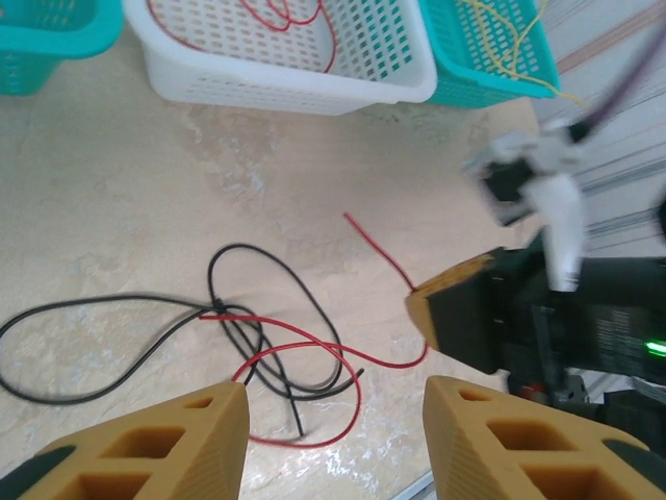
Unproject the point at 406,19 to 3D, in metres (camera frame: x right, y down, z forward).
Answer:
(0.073, -0.215, 0.380)

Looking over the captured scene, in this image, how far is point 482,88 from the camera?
1.498ft

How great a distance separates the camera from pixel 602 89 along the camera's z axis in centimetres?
68.5

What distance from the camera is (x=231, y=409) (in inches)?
3.21

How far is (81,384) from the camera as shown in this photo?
0.255 meters

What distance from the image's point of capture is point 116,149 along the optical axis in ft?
0.987

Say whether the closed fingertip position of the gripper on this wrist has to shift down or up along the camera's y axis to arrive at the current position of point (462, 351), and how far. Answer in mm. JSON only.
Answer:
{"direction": "down", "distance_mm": 25}

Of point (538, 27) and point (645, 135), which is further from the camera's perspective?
point (645, 135)

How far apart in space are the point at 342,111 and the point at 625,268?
0.297 m

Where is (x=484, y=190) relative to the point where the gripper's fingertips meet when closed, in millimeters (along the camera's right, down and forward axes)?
(73, -61, 99)

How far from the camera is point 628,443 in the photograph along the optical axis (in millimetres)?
62

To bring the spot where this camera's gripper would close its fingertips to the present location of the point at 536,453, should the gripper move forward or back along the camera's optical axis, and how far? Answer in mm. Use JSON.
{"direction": "back", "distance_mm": 34}

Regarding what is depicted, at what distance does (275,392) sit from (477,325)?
7.09 inches

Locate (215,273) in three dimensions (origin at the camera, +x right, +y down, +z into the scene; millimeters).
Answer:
(-90, 21, 322)

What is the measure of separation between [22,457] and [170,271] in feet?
0.453

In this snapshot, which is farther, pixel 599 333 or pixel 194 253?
pixel 194 253

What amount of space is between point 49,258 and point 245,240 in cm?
13.8

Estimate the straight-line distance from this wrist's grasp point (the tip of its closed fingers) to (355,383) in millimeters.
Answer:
291

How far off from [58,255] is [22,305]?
37mm

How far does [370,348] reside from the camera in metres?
0.389

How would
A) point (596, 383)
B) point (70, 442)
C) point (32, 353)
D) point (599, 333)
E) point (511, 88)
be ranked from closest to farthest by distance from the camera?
point (70, 442)
point (599, 333)
point (32, 353)
point (511, 88)
point (596, 383)

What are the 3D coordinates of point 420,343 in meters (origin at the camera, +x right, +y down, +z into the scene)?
(0.097, 0.101, 0.427)

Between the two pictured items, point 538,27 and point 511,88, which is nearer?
point 511,88

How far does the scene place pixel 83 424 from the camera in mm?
251

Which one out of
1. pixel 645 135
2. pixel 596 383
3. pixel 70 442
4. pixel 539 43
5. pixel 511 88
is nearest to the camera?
pixel 70 442

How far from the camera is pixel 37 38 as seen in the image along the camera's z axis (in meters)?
0.190

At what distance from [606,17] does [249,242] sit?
2.379ft
